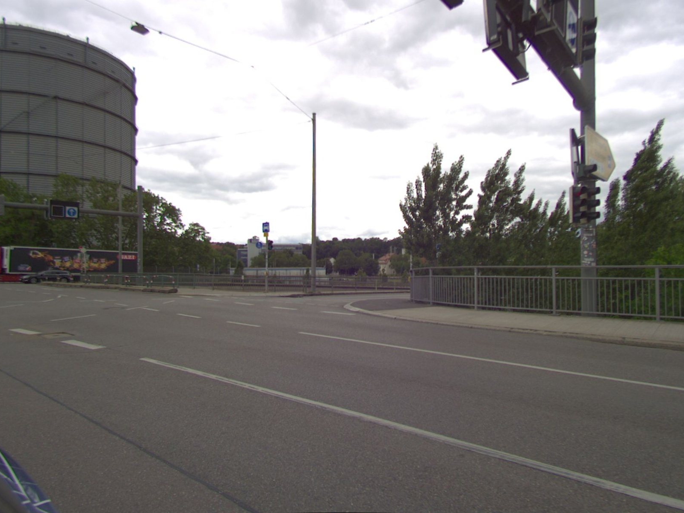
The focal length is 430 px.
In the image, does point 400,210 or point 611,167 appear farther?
point 400,210

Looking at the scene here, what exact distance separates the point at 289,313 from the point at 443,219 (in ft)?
25.2

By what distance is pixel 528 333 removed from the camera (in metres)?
9.18

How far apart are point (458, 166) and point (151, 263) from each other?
55.5 metres

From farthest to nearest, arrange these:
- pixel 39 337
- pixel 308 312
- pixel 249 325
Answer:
pixel 308 312, pixel 249 325, pixel 39 337

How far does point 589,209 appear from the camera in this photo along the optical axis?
10.1 meters

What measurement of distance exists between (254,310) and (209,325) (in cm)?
476

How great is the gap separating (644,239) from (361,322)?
50.2 ft

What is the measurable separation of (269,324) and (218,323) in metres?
1.44

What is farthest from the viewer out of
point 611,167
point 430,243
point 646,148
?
point 646,148

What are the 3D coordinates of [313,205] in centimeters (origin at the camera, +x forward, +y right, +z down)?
(2845, -192, -330)

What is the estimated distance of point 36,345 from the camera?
844cm

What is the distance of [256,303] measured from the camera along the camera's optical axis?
19.5 metres

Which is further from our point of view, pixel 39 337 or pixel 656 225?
pixel 656 225

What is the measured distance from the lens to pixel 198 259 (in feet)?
243

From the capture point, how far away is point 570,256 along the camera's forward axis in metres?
33.6

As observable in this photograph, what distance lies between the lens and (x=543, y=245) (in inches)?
1028

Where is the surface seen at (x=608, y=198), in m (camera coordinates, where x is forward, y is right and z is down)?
(20.88, 13.10, -2.79)

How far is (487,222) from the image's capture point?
811 inches

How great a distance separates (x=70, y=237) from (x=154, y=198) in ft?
43.8

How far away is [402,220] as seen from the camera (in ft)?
56.5

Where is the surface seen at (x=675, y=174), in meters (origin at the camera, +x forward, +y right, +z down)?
(19.31, 15.17, -3.63)

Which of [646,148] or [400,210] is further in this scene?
[646,148]
